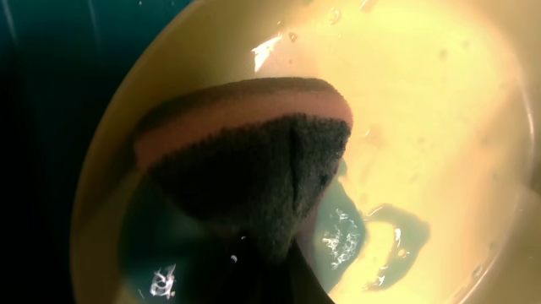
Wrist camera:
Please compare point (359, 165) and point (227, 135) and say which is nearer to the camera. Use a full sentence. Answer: Comparing point (359, 165) with point (227, 135), the nearer to the camera is point (227, 135).
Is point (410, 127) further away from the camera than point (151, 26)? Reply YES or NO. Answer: YES
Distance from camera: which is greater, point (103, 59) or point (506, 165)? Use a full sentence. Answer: Looking at point (103, 59) and point (506, 165), the one further back is point (506, 165).
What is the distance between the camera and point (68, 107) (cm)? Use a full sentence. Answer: The estimated depth of point (68, 107) from the camera is 7.1cm.
